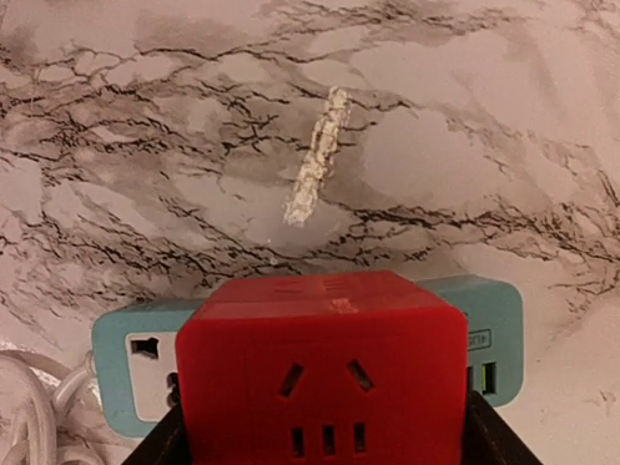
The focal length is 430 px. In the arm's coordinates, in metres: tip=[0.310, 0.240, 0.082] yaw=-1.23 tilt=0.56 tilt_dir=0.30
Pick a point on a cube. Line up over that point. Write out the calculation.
Cube: pixel (324, 389)
Spot straight below the gripper: (320, 424)
Error right in the picture ≈ 0.001 m
Error up in the picture ≈ 0.015 m
Picture right, in the arm's axes = (cos(yaw), sin(yaw)) = (cos(-1.23), sin(-1.23)) = (0.334, -0.942)
Picture up, in the arm's axes = (-sin(yaw), cos(yaw)) = (0.942, 0.334)
Move = error right · picture right + error up · picture up = 0.001 · (0.334, -0.942) + 0.015 · (0.942, 0.334) = (0.014, 0.004) m
Target = tip + move = (0.310, 0.240) + (0.014, 0.004) = (0.324, 0.244) m
Distance to move = √(0.014² + 0.004²) = 0.015 m
Lined up to begin with (within 0.02 m)? 0.015 < 0.02, so yes
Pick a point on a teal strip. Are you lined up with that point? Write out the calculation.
Teal strip: pixel (131, 367)
Spot straight below the gripper: (320, 424)
Error right in the picture ≈ -0.066 m
Error up in the picture ≈ 0.000 m
Picture right, in the arm's axes = (cos(yaw), sin(yaw)) = (cos(-1.23), sin(-1.23)) = (0.334, -0.942)
Picture up, in the arm's axes = (-sin(yaw), cos(yaw)) = (0.942, 0.334)
Move = error right · picture right + error up · picture up = -0.066 · (0.334, -0.942) + 0.000 · (0.942, 0.334) = (-0.022, 0.062) m
Target = tip + move = (0.310, 0.240) + (-0.022, 0.062) = (0.288, 0.302) m
Distance to move = √((-0.022)² + 0.062²) = 0.066 m
Lined up (within 0.02 m)? 0.066 ≥ 0.02, so no
